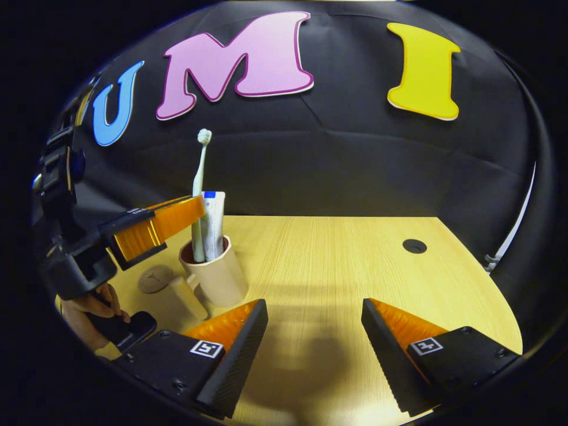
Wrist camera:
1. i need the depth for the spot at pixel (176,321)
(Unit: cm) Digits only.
20.9
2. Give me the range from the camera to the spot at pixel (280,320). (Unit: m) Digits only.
0.214
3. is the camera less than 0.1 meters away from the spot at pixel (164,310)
no
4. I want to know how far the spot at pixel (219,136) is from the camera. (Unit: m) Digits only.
0.373
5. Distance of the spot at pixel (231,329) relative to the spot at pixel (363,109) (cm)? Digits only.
40.9
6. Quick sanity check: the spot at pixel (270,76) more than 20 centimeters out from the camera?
yes
